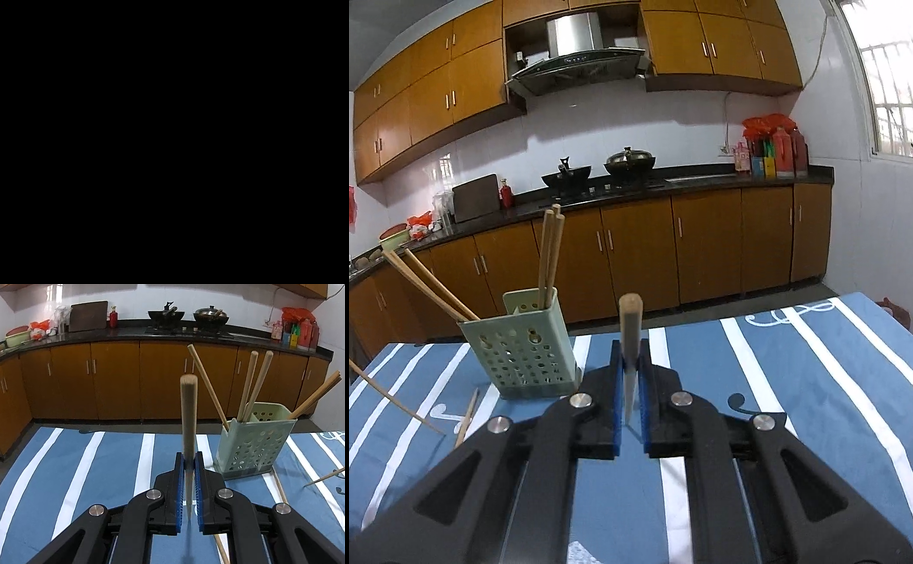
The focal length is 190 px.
1. So how far away from us is the dark cutting board at pixel (88, 315) in this picture? Roughly is fine.
Around 1.5 meters
2. Report the point-to-point distance between the green holder at pixel (253, 444) and the red bottle at pixel (113, 317). Roughly is fine.
Around 1.8 meters
3. Need depth of the green holder at pixel (253, 444) from the camera. Roughly is fine.
Around 0.3 meters
4. What depth would a depth sensor at the camera report for the red bottle at pixel (113, 317)? Roughly is fine.
Around 1.5 meters
5. I want to know how far the worktop at pixel (69, 462) is from the camera. Roughly is fine.
Around 0.4 meters
